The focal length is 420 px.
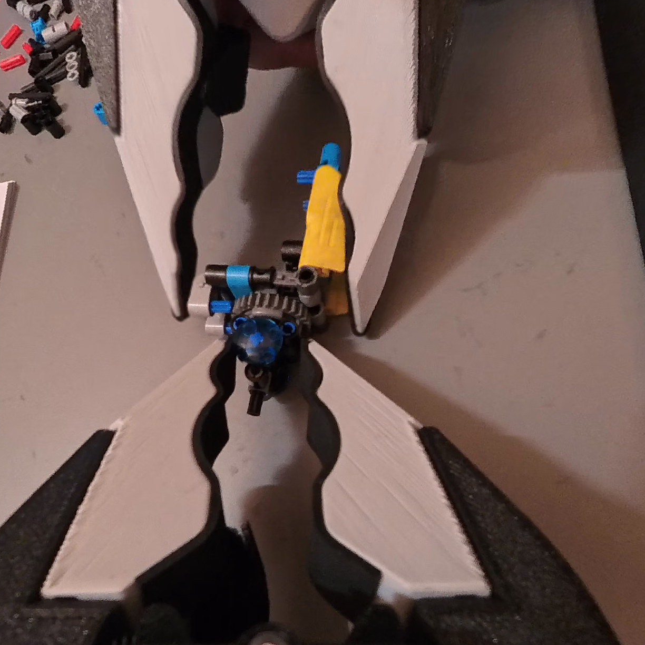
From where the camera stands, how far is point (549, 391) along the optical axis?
0.507ft

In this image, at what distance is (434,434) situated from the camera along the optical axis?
9.4cm

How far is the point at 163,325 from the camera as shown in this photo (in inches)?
7.24

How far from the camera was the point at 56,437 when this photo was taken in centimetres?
16.7

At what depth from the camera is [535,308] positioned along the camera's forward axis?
0.552 ft

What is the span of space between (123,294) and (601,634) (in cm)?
19.8

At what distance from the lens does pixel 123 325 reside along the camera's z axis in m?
0.186

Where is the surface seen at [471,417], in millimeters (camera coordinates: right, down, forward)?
(51, 36, 153)

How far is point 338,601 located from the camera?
0.230 ft

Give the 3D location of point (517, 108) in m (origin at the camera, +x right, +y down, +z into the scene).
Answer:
(0.080, -0.086, 0.207)

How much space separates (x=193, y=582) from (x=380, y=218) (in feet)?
0.369

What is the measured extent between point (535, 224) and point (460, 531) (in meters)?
0.145

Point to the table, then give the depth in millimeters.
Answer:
[507,315], 168 millimeters

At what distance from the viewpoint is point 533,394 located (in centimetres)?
15.5
